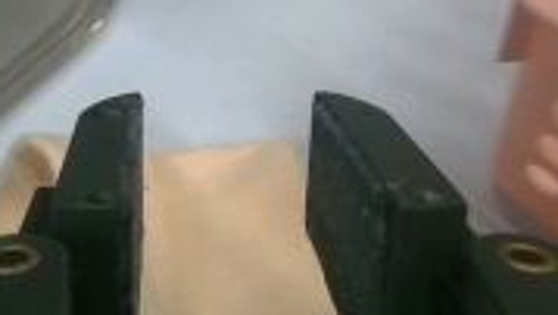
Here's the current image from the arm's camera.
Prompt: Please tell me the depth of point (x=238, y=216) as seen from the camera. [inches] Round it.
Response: 7 in

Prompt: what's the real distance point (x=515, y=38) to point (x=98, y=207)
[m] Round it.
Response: 0.09 m

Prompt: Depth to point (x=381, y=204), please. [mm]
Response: 81 mm

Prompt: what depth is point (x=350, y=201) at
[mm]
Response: 90 mm

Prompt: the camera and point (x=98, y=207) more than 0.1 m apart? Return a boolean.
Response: False

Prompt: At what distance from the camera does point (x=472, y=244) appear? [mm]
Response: 78 mm

